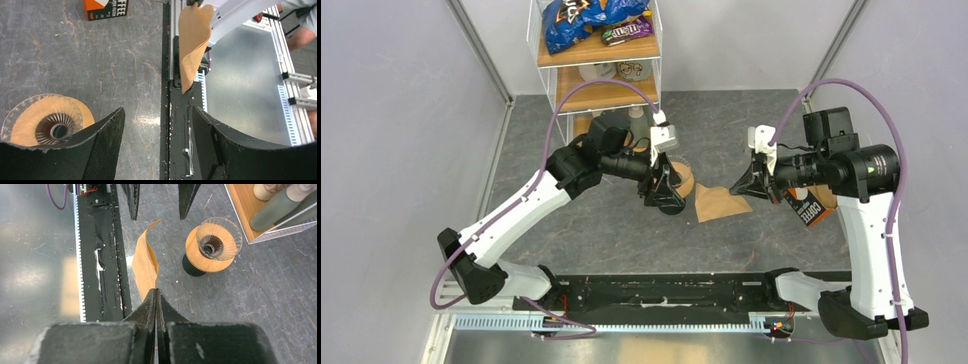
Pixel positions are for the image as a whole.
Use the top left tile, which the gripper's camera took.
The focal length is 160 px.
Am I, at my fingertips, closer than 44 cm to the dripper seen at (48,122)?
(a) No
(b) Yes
b

